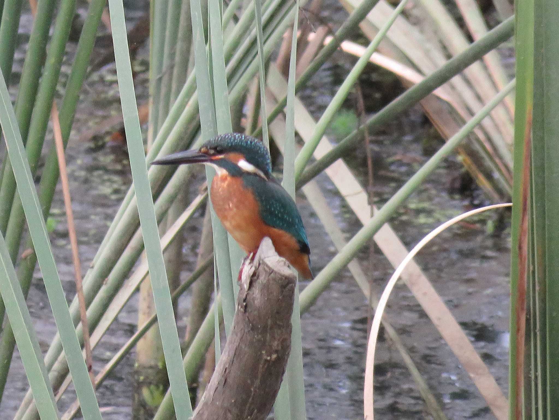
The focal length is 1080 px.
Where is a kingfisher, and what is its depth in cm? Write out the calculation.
Location: (250, 196)
Endpoints: (205, 143), (311, 277)
Span in the image = sqrt((311 - 205)**2 + (277 - 143)**2) = 171 px
True span ~ 11.5 cm
Depth = focal length * true span / span in the image = 1080 * 11.5 / 171 = 72.6 cm
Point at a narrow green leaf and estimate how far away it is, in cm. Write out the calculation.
Location: (391, 206)
Endpoints: (300, 307), (514, 80)
Span in the image = sqrt((514 - 300)**2 + (307 - 80)**2) = 312 px
True span ~ 20.7 cm
Depth = focal length * true span / span in the image = 1080 * 20.7 / 312 = 71.7 cm
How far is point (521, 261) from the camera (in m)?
0.56
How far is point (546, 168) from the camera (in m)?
0.54
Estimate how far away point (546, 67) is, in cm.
53.5
